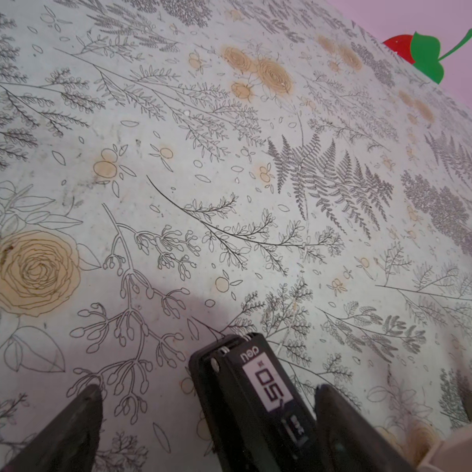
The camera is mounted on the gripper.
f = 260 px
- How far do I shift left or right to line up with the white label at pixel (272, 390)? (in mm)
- right 26 millimeters
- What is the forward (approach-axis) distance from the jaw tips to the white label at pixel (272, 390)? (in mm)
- 10 millimeters
